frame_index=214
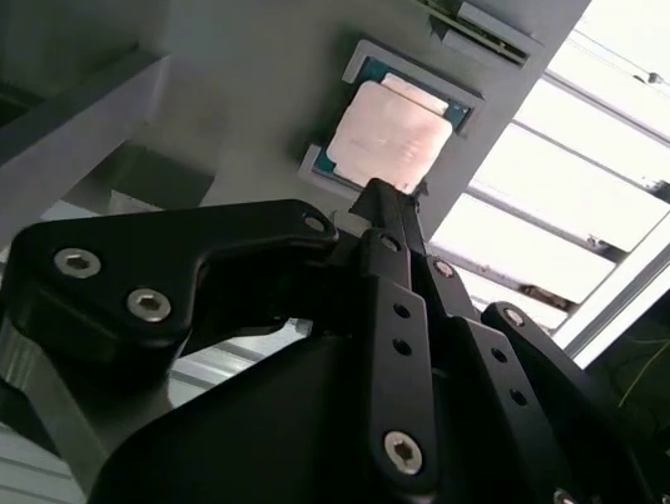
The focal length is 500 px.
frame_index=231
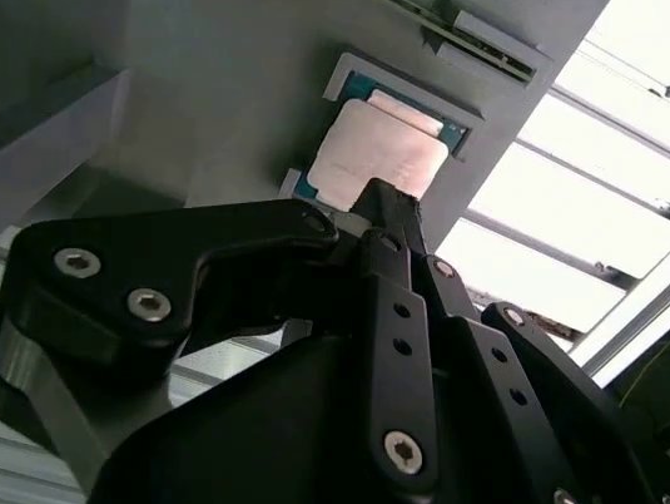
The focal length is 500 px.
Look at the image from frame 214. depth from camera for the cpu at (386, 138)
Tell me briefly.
The cpu at (386, 138) appears at a camera distance of 20.4cm.

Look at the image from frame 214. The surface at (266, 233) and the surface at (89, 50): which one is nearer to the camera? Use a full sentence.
When the surface at (266, 233) and the surface at (89, 50) are compared by distance to the camera, the closer is the surface at (266, 233).

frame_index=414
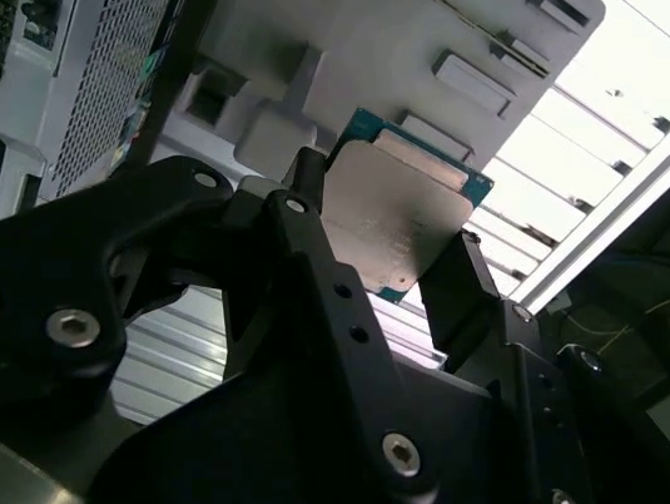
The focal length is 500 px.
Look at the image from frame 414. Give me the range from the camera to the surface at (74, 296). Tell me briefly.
The surface at (74, 296) sits 6.6cm from the camera.

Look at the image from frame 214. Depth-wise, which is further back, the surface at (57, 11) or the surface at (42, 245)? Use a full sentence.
Of the surface at (57, 11) and the surface at (42, 245), the one farther from the camera is the surface at (57, 11).

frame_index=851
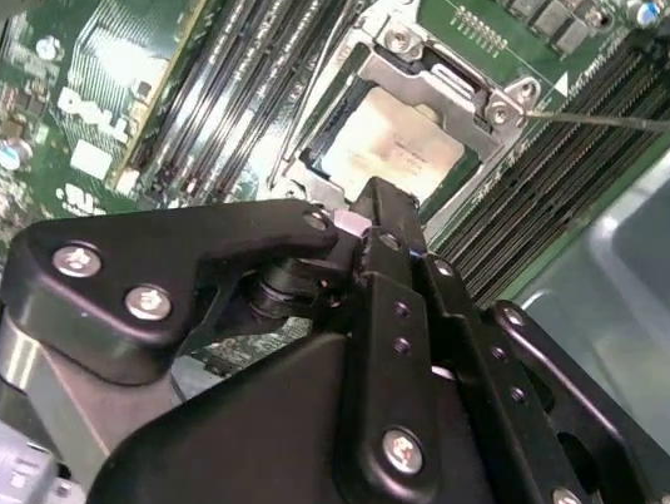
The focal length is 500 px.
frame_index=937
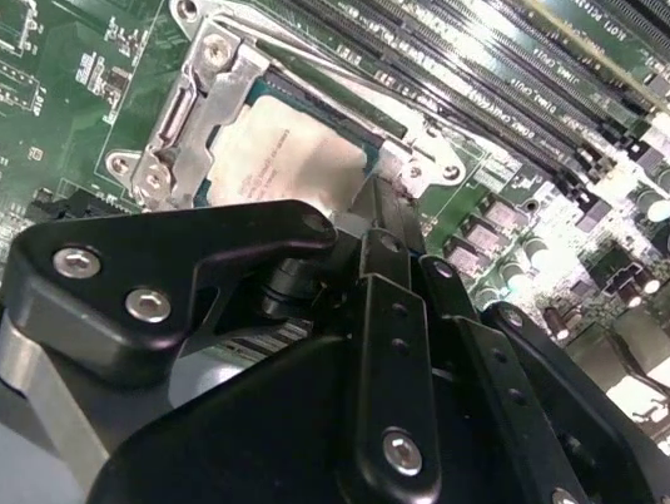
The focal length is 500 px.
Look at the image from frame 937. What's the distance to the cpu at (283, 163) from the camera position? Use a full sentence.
Seen from the camera, the cpu at (283, 163) lies at a depth of 15.8cm.

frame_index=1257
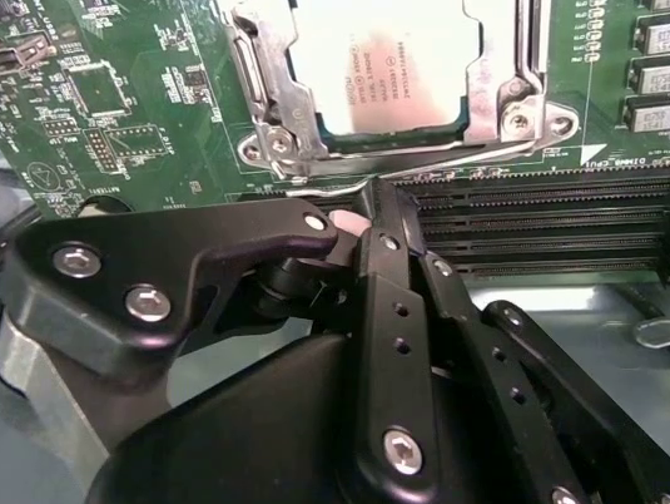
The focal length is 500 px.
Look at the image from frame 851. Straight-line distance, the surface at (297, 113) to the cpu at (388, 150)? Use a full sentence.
Going straight from the surface at (297, 113) to the cpu at (388, 150) covers 3.7cm.

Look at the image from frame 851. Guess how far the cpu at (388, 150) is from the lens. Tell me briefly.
The cpu at (388, 150) lies at roughly 18.6cm from the camera.

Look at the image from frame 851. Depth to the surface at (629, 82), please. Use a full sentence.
The estimated depth of the surface at (629, 82) from the camera is 17.6cm.

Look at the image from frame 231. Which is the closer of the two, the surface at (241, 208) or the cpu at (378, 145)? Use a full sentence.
Between the cpu at (378, 145) and the surface at (241, 208), the nearer to the camera turns out to be the surface at (241, 208).

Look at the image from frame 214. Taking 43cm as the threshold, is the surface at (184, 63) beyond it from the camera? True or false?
false

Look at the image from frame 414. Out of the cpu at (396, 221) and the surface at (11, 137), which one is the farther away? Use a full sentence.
Of the cpu at (396, 221) and the surface at (11, 137), the one farther from the camera is the surface at (11, 137).

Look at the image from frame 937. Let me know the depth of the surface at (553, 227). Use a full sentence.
Seen from the camera, the surface at (553, 227) lies at a depth of 17.8cm.

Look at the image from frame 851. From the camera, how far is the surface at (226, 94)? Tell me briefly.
The surface at (226, 94) sits 18.1cm from the camera.

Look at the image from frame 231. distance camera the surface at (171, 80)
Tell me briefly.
The camera depth at the surface at (171, 80) is 18.2cm.

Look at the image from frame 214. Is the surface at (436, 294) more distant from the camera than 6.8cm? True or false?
true

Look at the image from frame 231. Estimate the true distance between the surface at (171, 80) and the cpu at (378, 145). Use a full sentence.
The 3D distance between the surface at (171, 80) and the cpu at (378, 145) comes to 8.1cm.

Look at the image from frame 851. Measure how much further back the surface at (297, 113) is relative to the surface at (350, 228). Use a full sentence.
The depth offset of the surface at (297, 113) relative to the surface at (350, 228) is 5.3cm.

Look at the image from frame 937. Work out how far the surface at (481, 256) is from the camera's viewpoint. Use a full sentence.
From where the picture was taken, the surface at (481, 256) is about 18.4cm away.

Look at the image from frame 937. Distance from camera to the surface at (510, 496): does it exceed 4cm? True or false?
true

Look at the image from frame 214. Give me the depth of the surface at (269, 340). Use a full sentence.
The surface at (269, 340) has a depth from the camera of 30.4cm.

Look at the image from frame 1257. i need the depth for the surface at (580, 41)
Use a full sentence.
The estimated depth of the surface at (580, 41) from the camera is 12.5cm.

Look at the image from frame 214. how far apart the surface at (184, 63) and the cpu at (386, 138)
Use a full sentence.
The vector from the surface at (184, 63) to the cpu at (386, 138) has a length of 9.0cm.

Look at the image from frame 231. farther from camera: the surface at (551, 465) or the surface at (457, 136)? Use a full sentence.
Comparing how far the surface at (551, 465) and the surface at (457, 136) are from the camera, the farther is the surface at (457, 136).

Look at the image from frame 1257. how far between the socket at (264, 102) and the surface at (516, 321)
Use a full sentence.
The surface at (516, 321) lies at a distance from the socket at (264, 102) of about 9.3cm.

